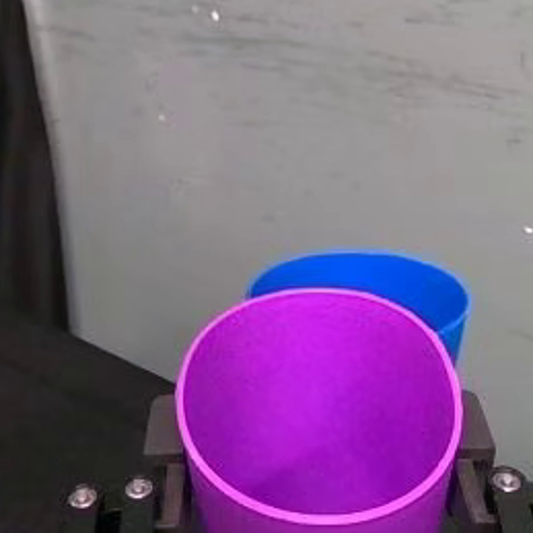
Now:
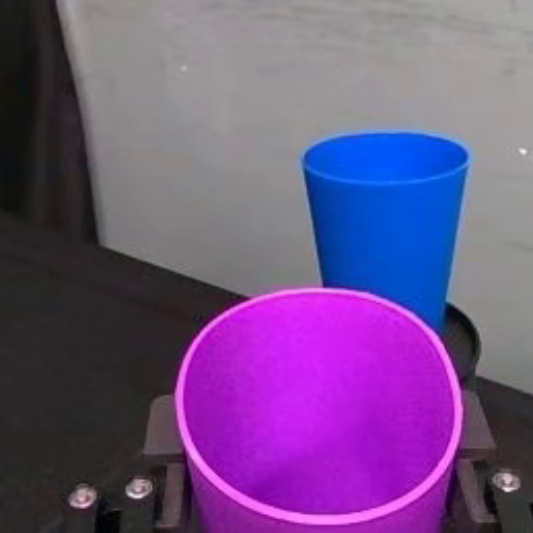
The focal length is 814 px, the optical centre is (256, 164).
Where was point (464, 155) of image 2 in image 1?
[464, 299]
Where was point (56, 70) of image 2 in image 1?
[27, 114]
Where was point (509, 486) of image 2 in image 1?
on the gripper
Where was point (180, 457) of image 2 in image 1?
on the gripper
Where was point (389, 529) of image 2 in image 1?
on the gripper
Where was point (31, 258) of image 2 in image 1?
out of view
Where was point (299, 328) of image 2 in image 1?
moved
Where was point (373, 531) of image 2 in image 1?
on the gripper
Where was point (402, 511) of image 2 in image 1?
on the gripper
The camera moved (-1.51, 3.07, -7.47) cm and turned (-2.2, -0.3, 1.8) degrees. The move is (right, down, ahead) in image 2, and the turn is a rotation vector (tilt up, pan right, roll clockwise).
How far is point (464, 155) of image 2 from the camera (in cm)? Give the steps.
In image 1: (464, 299)
Lens distortion: small
Corrected for the turn = (464, 299) rotated by (2.2, 0.3, -1.8) degrees = (471, 261)
Parallax in y = 261 - 155 = 106 px
Pixels from centre = 261 - 164 = 97 px
Depth = (focal length × move down - pixels from centre × move ahead) / parallax = (814 × 3.07 - 97 × (-7.47)) / 106 = (2498.98 - (-724.59)) / 106 = 3223.57 / 106 = 30.4 cm
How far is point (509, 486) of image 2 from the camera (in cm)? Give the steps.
In image 1: it moves with the camera, so can't triangulate
Depth by eye ≈ 14.2 cm
